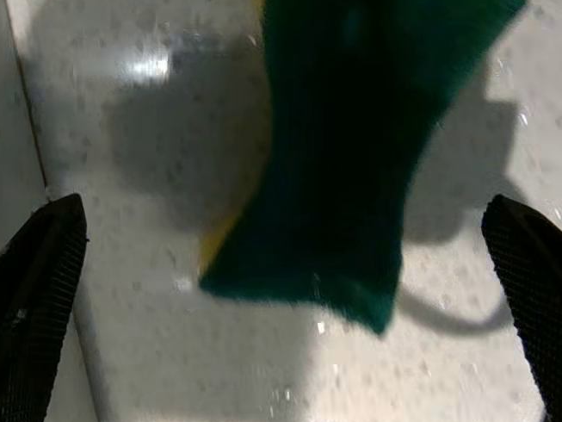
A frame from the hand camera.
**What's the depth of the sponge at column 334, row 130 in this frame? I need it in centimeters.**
15.6cm.

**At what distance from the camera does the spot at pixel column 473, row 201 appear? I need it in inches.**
6.7in.

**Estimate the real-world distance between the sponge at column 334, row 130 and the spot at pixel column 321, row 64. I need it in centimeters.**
1.8cm.

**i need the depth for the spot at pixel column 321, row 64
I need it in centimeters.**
15.0cm.

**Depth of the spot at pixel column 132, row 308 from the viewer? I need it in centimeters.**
18.3cm.

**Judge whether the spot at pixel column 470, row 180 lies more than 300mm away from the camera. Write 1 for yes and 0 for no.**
0

